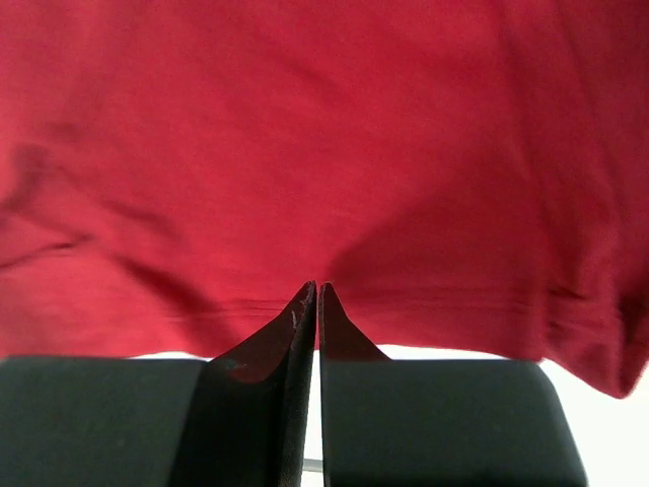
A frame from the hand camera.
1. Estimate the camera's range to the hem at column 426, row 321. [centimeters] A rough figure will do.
15 centimeters
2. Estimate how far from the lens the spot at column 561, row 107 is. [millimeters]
98 millimeters
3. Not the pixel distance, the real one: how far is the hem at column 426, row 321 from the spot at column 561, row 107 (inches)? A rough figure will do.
3 inches
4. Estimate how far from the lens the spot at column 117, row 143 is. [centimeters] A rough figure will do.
17 centimeters
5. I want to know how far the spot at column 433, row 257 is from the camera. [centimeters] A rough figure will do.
13 centimeters
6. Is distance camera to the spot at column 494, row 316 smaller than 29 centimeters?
yes
